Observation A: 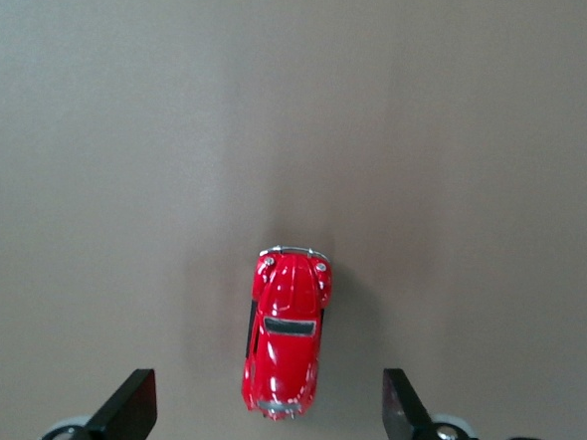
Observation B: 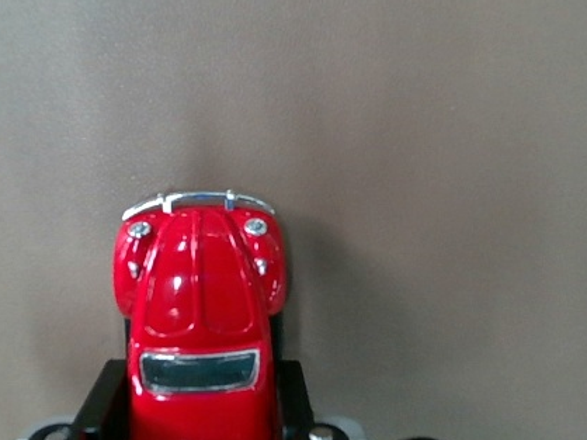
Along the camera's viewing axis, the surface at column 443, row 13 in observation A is 0.217m out.
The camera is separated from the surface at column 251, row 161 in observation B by 0.155m.
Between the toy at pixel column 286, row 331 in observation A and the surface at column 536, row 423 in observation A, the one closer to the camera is the toy at pixel column 286, row 331 in observation A.
